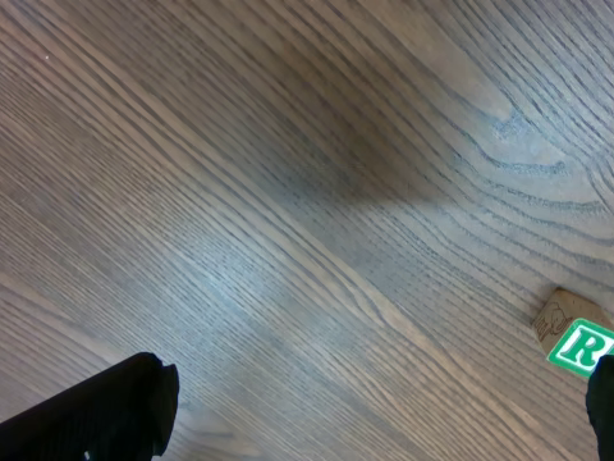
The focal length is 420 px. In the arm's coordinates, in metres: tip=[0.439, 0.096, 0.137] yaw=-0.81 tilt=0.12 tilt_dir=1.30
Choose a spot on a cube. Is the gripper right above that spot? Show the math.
Cube: pixel (577, 334)
Spot straight below the gripper: (382, 203)
Error right in the picture: about 0.103 m
Error up in the picture: about -0.058 m
Picture right, in the arm's axes = (cos(yaw), sin(yaw)) = (cos(-0.81), sin(-0.81)) = (0.689, -0.724)
Picture up, in the arm's axes = (-sin(yaw), cos(yaw)) = (0.724, 0.689)
Move = error right * picture right + error up * picture up = 0.103 * (0.689, -0.724) + (-0.058) * (0.724, 0.689) = (0.029, -0.115) m
New position = tip + move = (0.439, 0.096) + (0.029, -0.115) = (0.468, -0.019) m
Length of the move = sqrt(0.029^2 + (-0.115)^2) = 0.119 m
Lined up (within 0.02 m)? 0.119 >= 0.02, so no
